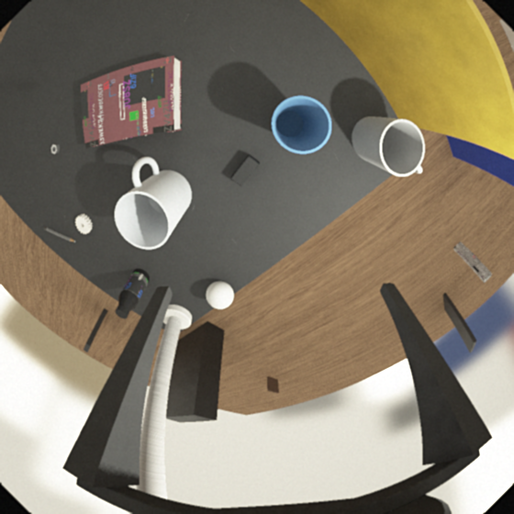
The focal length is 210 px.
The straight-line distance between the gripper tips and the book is 346 mm.
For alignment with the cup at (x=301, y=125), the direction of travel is right.
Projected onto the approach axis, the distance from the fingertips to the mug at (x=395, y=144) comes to 278 mm.
